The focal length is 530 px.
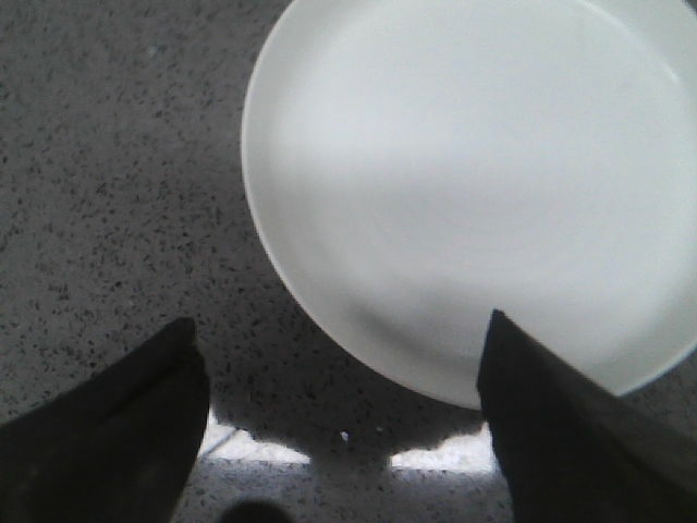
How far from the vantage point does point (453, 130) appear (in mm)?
214

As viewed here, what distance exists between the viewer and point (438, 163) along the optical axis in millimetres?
212

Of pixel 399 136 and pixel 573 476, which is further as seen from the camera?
pixel 399 136

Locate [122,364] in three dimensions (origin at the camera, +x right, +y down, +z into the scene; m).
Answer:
(-0.038, 0.021, 0.090)

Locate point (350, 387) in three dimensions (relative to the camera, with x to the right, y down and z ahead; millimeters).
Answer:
(0, 55, 194)

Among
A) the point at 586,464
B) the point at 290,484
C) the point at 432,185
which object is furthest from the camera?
the point at 432,185

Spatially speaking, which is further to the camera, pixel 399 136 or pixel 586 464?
pixel 399 136

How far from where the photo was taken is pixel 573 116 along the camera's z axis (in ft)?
0.702

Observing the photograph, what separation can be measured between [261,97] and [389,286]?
84mm

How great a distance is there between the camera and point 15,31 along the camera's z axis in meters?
0.228

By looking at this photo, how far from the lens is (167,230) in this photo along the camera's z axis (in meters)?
0.208

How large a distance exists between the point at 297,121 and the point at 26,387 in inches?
5.50

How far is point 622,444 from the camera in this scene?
7.1cm

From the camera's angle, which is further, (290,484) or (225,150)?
(225,150)

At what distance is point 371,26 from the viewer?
21.6 centimetres

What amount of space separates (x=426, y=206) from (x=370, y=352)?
0.208ft

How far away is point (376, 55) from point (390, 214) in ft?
0.214

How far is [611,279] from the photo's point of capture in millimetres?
201

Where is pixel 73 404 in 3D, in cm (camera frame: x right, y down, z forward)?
(-4.0, 2.4, 7.7)

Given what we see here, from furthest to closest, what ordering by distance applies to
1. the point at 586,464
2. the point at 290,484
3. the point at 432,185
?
the point at 432,185
the point at 290,484
the point at 586,464

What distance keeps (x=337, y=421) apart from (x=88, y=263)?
111 millimetres

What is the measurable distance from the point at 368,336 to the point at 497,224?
6.7 cm

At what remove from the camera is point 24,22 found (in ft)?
0.750
